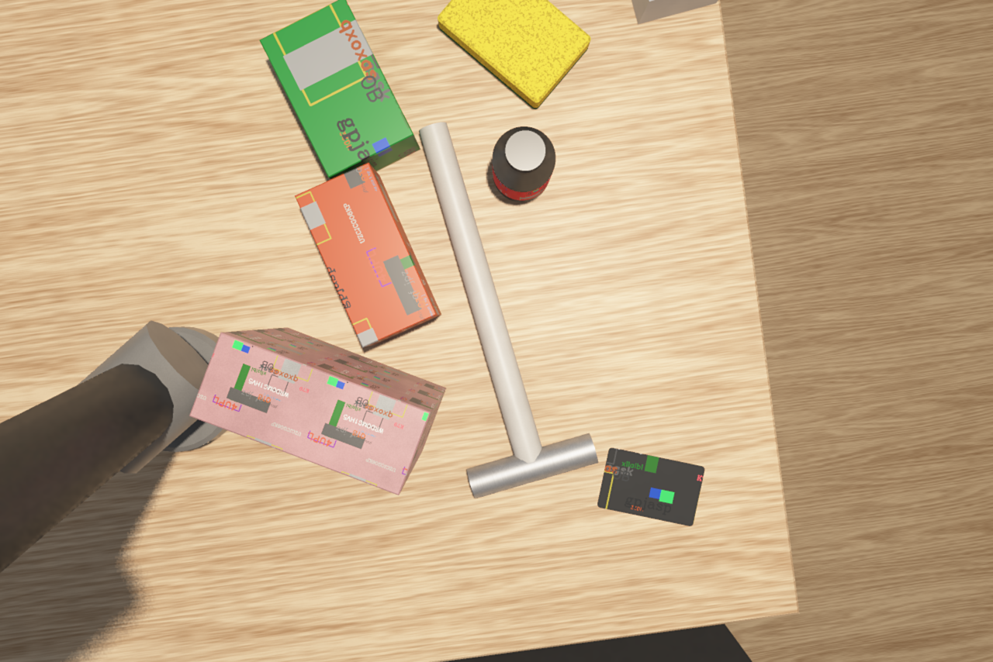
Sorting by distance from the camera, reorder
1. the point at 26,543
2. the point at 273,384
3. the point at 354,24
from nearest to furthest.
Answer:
1. the point at 26,543
2. the point at 273,384
3. the point at 354,24

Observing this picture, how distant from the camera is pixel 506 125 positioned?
0.842m

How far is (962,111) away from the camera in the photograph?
1.654 m

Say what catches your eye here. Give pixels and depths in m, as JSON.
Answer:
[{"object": "hammer", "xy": [495, 339], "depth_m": 0.820}, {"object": "sponge", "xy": [517, 42], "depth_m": 0.810}]

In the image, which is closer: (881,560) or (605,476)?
(605,476)

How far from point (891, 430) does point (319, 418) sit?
130.2 centimetres

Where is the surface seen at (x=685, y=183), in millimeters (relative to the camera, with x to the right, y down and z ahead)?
(164, -129, 843)

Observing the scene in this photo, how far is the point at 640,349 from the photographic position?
2.776ft

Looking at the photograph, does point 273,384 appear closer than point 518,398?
Yes

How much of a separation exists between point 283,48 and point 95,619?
0.518 m

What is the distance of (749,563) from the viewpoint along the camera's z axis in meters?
0.850

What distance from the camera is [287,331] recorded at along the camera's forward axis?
81.0 centimetres

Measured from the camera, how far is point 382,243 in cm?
77.1

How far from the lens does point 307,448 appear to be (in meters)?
0.641

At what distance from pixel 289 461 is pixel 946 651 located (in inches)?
52.63

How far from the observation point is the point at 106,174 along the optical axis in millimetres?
843

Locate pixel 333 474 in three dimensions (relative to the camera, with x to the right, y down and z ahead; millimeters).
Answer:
(-143, 125, 848)

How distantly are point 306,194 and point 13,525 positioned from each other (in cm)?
39.8
